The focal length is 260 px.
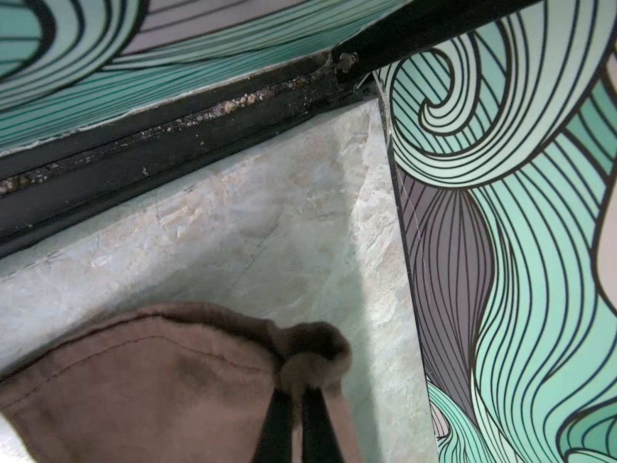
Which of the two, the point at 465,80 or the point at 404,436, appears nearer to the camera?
the point at 465,80

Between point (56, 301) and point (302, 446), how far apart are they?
15.4cm

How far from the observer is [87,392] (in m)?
0.139

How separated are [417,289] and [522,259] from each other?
131mm

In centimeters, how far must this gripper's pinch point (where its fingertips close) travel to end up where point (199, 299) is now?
11.2

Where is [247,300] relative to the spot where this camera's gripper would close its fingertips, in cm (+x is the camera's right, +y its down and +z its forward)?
(-4.2, -0.2, 10.8)

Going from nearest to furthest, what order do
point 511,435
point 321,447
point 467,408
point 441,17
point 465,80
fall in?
point 321,447 → point 441,17 → point 465,80 → point 511,435 → point 467,408

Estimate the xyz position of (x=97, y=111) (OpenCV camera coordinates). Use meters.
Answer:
(-0.123, -0.065, 0.144)

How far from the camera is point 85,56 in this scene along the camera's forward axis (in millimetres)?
83

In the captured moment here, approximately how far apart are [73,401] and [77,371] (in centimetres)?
1.6

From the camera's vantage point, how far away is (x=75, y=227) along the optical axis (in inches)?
5.41

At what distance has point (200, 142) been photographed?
205 millimetres

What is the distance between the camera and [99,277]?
0.143 meters

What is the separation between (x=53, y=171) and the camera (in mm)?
162

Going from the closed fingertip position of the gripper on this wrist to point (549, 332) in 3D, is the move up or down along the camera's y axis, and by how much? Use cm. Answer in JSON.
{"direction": "down", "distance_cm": 3.5}

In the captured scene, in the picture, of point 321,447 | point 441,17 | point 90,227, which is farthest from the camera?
point 441,17

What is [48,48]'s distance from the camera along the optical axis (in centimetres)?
7.0

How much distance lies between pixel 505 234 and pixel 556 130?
0.087 meters

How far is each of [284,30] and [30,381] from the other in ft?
0.730

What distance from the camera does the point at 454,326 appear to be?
0.341 m

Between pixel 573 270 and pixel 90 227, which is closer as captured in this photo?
pixel 90 227

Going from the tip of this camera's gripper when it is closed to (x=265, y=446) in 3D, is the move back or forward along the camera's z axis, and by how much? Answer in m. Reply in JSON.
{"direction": "back", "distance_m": 0.032}

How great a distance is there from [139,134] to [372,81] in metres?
0.210

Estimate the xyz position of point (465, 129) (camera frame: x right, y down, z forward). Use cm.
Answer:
(13.1, -8.0, 22.8)

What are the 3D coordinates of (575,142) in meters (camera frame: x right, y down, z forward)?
(0.175, -0.055, 0.183)

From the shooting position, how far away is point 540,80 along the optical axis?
0.598ft
